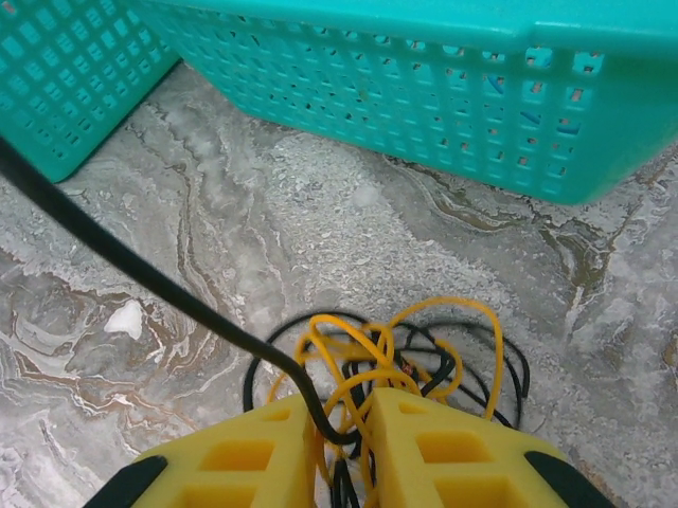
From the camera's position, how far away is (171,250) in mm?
207

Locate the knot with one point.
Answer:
(392, 349)

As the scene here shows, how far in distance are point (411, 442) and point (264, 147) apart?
19.0 cm

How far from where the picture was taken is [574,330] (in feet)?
0.480

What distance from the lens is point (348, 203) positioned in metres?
0.196

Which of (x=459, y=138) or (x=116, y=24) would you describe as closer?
(x=459, y=138)

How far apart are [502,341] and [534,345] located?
14 mm

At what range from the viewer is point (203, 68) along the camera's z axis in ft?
0.647

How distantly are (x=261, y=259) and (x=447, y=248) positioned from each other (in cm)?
8.4

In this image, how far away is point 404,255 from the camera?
0.578 feet

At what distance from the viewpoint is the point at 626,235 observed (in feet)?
0.518

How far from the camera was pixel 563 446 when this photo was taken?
5.16 inches

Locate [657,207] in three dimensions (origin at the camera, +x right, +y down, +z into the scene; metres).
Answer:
(0.124, -0.018, 0.160)

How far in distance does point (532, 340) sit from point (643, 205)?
0.073m

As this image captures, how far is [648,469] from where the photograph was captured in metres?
0.123

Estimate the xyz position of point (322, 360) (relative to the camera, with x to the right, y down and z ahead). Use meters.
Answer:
(-0.007, 0.042, 0.162)

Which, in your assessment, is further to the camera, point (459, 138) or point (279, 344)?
point (279, 344)

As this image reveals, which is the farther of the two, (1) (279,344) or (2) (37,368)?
(2) (37,368)
